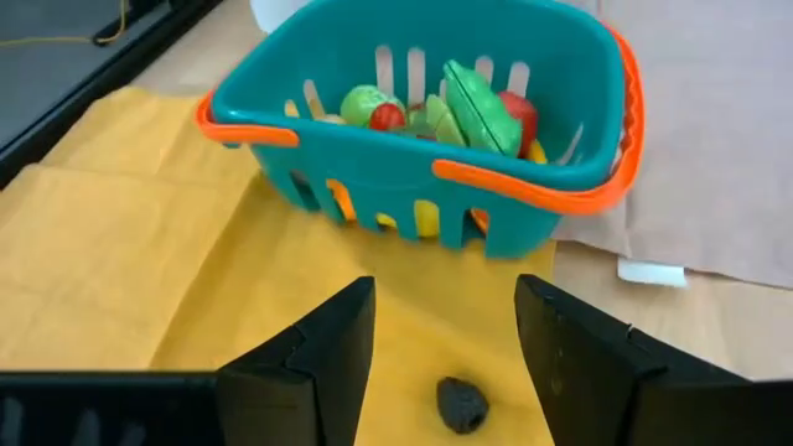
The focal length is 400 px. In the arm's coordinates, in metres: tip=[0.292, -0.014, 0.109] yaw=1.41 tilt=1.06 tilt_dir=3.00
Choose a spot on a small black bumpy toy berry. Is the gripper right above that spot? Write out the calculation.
Small black bumpy toy berry: pixel (464, 406)
Spot straight below the gripper: (427, 421)
Error right in the picture ≈ 0.018 m
Error up in the picture ≈ 0.004 m
Picture right, in the arm's axes = (cos(yaw), sin(yaw)) = (cos(1.41), sin(1.41)) = (0.160, 0.987)
Picture up, in the arm's axes = (-sin(yaw), cos(yaw)) = (-0.987, 0.160)
Move = error right * picture right + error up * picture up = 0.018 * (0.160, 0.987) + 0.004 * (-0.987, 0.160) = (-0.001, 0.018) m
New position = tip + move = (0.292, -0.014) + (-0.001, 0.018) = (0.291, 0.004) m
Distance to move = sqrt((-0.001)^2 + 0.018^2) = 0.018 m
Lined up (within 0.02 m)? 0.018 < 0.02, so yes
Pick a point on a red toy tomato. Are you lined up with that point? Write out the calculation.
Red toy tomato: pixel (387, 119)
Spot straight below the gripper: (427, 421)
Error right in the picture ≈ -0.021 m
Error up in the picture ≈ 0.181 m
Picture right, in the arm's axes = (cos(yaw), sin(yaw)) = (cos(1.41), sin(1.41)) = (0.160, 0.987)
Picture up, in the arm's axes = (-sin(yaw), cos(yaw)) = (-0.987, 0.160)
Move = error right * picture right + error up * picture up = -0.021 * (0.160, 0.987) + 0.181 * (-0.987, 0.160) = (-0.182, 0.008) m
New position = tip + move = (0.292, -0.014) + (-0.182, 0.008) = (0.110, -0.006) m
Distance to move = sqrt((-0.182)^2 + 0.008^2) = 0.182 m
Lined up (within 0.02 m)? 0.182 >= 0.02, so no
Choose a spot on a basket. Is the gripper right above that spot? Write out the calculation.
Basket: pixel (394, 171)
Spot straight below the gripper: (427, 421)
Error right in the picture ≈ -0.014 m
Error up in the picture ≈ 0.088 m
Picture right, in the arm's axes = (cos(yaw), sin(yaw)) = (cos(1.41), sin(1.41)) = (0.160, 0.987)
Picture up, in the arm's axes = (-sin(yaw), cos(yaw)) = (-0.987, 0.160)
Move = error right * picture right + error up * picture up = -0.014 * (0.160, 0.987) + 0.088 * (-0.987, 0.160) = (-0.089, 0.000) m
New position = tip + move = (0.292, -0.014) + (-0.089, 0.000) = (0.203, -0.014) m
Distance to move = sqrt((-0.089)^2 + 0.000^2) = 0.089 m
Lined up (within 0.02 m)? 0.089 >= 0.02, so no
